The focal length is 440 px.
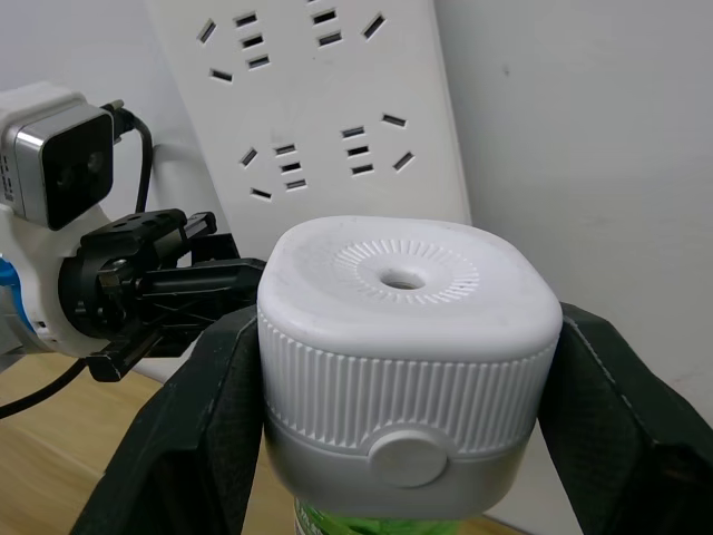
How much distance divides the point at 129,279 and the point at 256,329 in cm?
10.7

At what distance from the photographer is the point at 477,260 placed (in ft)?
0.319

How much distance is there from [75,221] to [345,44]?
0.125m

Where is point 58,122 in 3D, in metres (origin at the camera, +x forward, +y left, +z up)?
(0.146, 0.103, 0.050)

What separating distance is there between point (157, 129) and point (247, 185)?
10.7 centimetres

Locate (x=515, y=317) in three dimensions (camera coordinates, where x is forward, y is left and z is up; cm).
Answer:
(7.2, -2.5, -0.8)

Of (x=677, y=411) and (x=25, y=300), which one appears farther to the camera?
(x=25, y=300)

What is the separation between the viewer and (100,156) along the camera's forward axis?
167 mm

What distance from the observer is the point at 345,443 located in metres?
0.071

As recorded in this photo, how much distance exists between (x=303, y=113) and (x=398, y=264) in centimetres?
8.1

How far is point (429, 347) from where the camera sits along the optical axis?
0.065 metres

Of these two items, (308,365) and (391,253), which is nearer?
(308,365)

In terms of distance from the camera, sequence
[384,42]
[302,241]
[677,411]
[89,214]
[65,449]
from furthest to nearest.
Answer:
[65,449]
[89,214]
[384,42]
[302,241]
[677,411]

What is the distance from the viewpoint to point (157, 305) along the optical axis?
167 millimetres

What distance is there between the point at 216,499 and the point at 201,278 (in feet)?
0.374

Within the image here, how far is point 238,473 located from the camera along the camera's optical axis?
0.229 ft

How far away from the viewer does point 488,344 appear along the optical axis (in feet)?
0.219

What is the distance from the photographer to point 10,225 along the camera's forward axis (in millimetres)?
149

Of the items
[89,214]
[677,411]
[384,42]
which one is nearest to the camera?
[677,411]

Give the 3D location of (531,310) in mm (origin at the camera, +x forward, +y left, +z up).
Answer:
(74, -29, -7)

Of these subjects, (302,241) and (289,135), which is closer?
(302,241)

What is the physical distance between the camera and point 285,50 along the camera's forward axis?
5.54 inches
